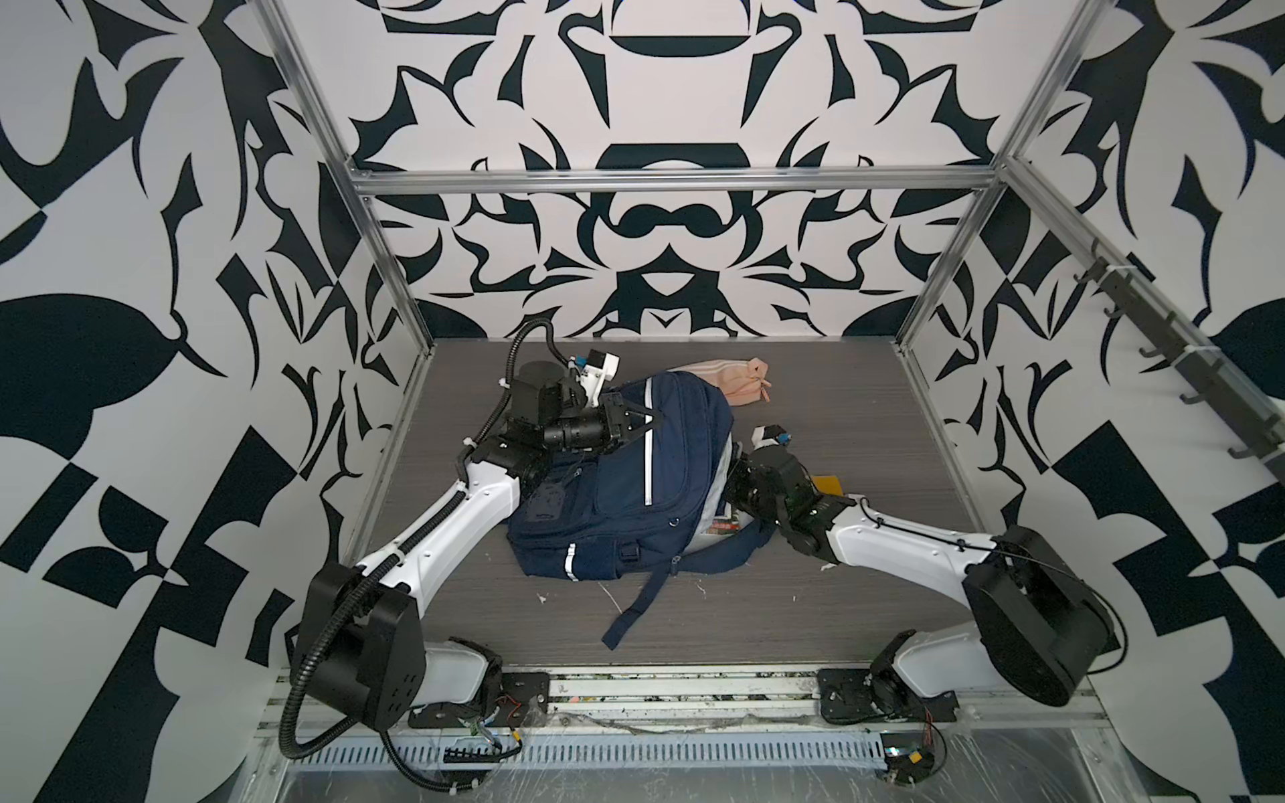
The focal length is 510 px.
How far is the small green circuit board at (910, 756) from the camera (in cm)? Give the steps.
Endpoints: (883, 756), (936, 756)
Real size ≈ 7.2 cm
Apparent size = 936 − 883 = 53 px
Distance = focal length × real size / apparent size = 510 × 7.2 / 53 = 69.3 cm
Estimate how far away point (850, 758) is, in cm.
71.2
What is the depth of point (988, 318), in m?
1.01
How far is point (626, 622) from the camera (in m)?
0.82
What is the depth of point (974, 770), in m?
0.70
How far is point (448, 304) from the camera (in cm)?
120.7
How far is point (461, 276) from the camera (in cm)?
114.5
